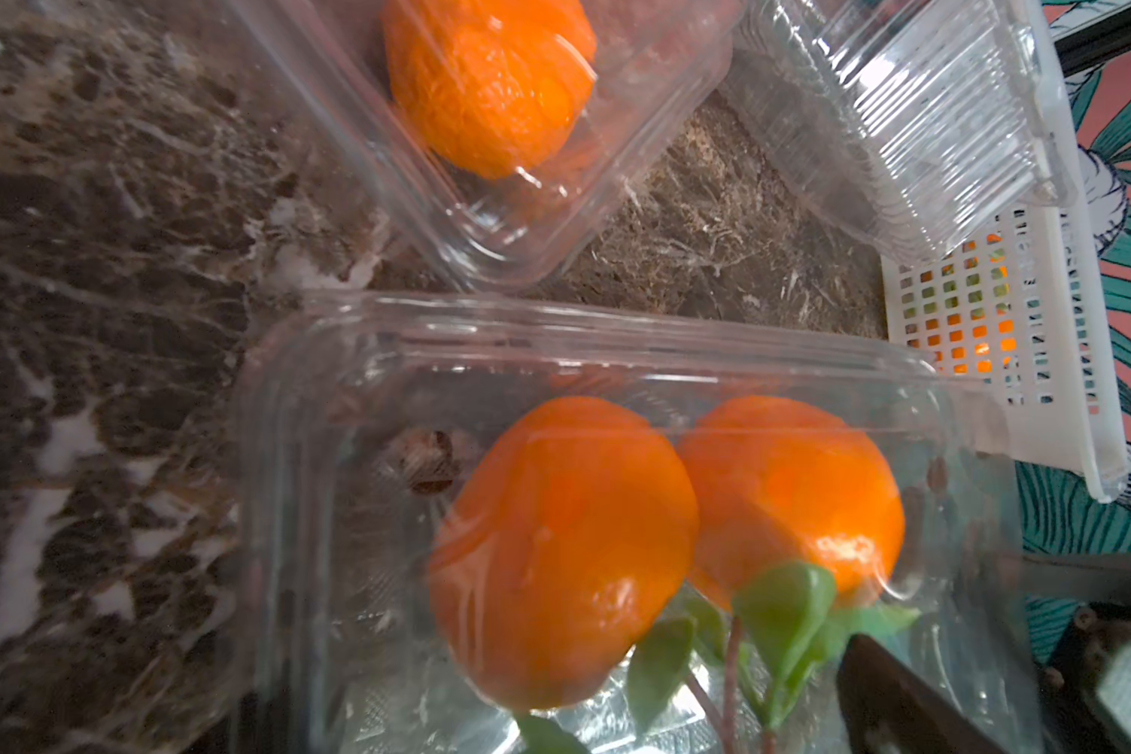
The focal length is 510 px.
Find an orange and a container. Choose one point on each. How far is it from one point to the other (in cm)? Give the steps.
Orange: pixel (485, 21), depth ≈ 12.2 cm
Container: pixel (390, 752), depth ≈ 12.3 cm
Difference across the image ≈ 16.7 cm
Depth difference = 12.3 - 12.2 = 0.1 cm
Straight-line distance = sqrt(difference across the image^2 + depth difference^2) = sqrt(16.7^2 + 0.1^2) = 16.7 cm
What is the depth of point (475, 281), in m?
0.155
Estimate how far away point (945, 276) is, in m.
0.341
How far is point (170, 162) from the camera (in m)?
0.109
